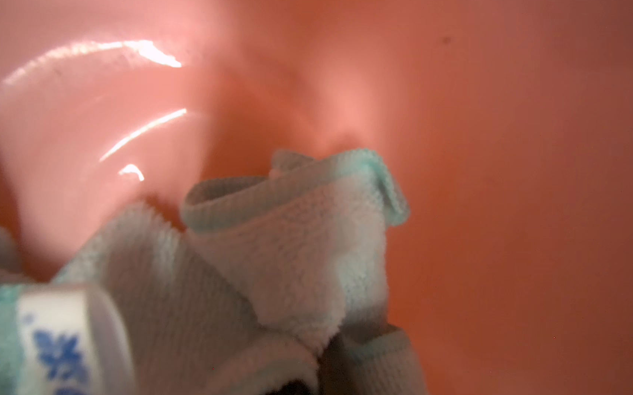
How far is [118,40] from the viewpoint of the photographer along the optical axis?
68 millimetres

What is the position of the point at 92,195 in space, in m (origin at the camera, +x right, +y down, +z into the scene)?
(-0.076, -0.001, 0.083)

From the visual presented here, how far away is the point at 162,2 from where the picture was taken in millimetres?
64

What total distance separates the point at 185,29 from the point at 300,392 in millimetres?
99

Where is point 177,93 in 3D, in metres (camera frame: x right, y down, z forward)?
(-0.046, -0.032, 0.080)

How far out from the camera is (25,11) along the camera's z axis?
5.5cm

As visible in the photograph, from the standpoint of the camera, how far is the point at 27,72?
6.3 cm

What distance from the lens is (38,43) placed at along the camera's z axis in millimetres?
61

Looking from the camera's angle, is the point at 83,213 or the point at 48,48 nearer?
the point at 48,48

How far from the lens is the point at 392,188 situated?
0.084m

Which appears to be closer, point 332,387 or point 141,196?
point 332,387

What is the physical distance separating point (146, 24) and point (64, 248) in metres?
0.073

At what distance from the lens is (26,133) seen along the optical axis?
0.070m

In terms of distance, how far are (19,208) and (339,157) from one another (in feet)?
0.334

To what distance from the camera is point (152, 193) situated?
8.8 centimetres

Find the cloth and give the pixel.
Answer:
[284, 259]

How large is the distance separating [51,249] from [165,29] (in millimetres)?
76
